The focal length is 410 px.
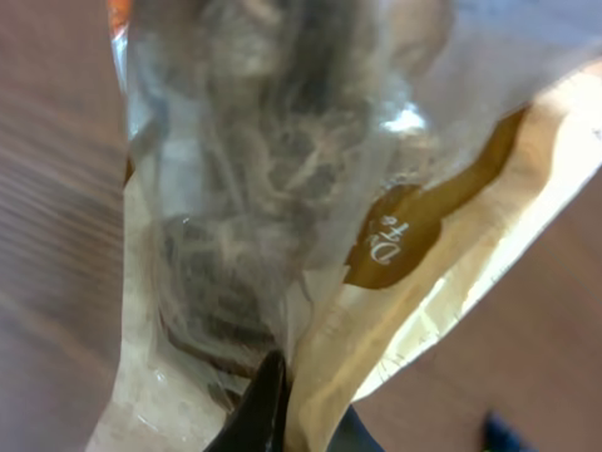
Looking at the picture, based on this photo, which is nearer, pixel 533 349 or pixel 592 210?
pixel 533 349

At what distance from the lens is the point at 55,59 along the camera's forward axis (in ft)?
0.864

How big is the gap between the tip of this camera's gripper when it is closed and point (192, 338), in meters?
0.180

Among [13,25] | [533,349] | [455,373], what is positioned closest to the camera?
[13,25]

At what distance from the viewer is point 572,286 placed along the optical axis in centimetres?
49.1

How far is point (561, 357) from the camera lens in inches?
18.40

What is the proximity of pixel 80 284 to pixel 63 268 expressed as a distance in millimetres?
15

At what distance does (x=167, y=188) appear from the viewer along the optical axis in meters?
0.275

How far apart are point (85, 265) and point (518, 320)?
1.387ft

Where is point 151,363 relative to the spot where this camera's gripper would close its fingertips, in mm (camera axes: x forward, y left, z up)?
(166, 95, -54)

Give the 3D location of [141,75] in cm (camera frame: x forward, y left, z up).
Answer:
(28.4, 11.3, 10.6)

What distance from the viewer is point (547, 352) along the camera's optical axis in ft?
1.503

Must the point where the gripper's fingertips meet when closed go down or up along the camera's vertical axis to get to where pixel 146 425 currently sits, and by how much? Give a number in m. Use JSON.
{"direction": "down", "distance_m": 0.095}

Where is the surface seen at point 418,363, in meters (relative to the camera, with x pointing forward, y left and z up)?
(0.374, -0.107, -0.126)

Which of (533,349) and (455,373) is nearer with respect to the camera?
(455,373)

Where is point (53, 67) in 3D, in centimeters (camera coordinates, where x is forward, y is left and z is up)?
(26.2, 16.3, 10.4)

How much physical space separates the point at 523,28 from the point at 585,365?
392 mm

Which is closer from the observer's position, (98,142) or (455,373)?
(98,142)

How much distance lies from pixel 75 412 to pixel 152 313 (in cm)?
7.4

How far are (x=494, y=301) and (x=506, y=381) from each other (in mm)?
82

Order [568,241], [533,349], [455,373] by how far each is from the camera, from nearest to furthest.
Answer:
[455,373]
[533,349]
[568,241]

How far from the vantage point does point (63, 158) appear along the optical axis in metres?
0.259

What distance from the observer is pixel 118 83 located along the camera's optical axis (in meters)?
0.280

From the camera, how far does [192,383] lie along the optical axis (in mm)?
259

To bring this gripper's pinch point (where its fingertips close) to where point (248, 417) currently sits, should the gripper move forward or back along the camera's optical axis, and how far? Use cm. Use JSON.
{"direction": "back", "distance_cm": 3.1}

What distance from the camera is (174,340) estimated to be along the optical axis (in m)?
0.259

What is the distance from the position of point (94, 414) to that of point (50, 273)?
0.093 m
